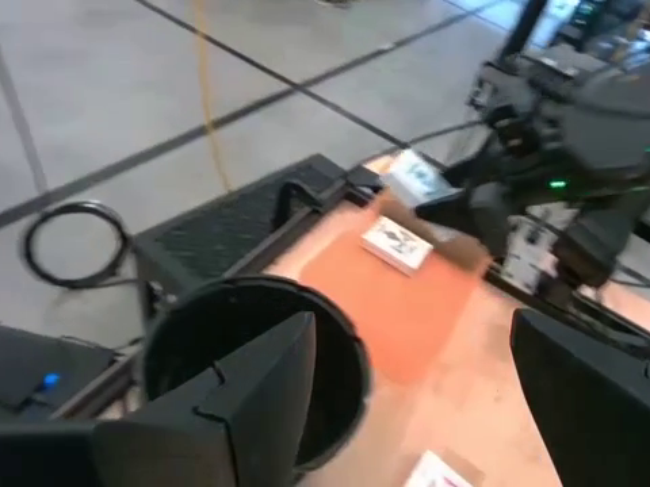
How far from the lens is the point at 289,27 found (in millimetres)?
3375

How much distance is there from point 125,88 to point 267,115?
0.709 metres

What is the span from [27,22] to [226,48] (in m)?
1.043

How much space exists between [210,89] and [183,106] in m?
0.248

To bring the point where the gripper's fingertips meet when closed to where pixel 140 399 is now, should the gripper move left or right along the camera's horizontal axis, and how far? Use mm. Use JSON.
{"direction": "left", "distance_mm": 149}

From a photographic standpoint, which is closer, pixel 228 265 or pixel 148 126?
pixel 228 265

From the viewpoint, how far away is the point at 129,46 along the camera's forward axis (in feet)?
8.676

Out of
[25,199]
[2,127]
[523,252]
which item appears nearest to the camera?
[523,252]

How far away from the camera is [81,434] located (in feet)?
0.122

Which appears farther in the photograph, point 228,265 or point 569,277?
point 228,265

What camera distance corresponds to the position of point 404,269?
62.7 cm

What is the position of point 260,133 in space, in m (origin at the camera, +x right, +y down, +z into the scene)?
(-0.324, -0.569, 2.317)

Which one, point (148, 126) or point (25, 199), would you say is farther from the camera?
point (148, 126)

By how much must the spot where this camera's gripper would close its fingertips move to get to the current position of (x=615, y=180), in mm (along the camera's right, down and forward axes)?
(202, -69, 208)

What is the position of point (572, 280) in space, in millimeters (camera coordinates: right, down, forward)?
(367, 55, 613)

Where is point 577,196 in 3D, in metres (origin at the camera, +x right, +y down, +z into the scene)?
(0.218, -0.040, 0.356)

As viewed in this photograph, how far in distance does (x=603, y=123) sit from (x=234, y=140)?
2.083 metres

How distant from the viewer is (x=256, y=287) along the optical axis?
40.7 cm

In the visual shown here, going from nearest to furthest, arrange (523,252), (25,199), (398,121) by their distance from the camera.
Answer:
(523,252) < (25,199) < (398,121)

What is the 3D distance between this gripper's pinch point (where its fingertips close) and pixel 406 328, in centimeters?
47.0

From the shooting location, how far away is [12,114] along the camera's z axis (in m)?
2.016

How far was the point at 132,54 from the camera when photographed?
8.503 feet

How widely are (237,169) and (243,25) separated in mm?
1680

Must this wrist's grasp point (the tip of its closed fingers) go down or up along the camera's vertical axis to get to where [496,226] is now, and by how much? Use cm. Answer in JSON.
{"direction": "up", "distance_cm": 3.4}

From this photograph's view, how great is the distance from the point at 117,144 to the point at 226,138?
47.6 cm

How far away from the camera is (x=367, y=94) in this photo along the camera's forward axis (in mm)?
2887

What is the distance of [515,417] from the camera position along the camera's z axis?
50.4 cm
